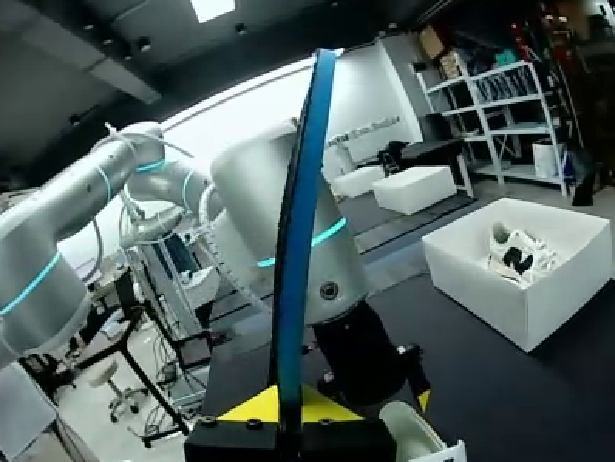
[request] depth from camera for the surface at x=549, y=204
(in meters) Leave out the unit.
[reply] 2.56
[request] Camera distance of the white box at x=527, y=292? (in meters) Leave out the unit.
[reply] 0.42
[request] Please tell me the depth of the surface at x=343, y=155 as seen from the camera. (in meters) Leave out the unit.
[reply] 4.04
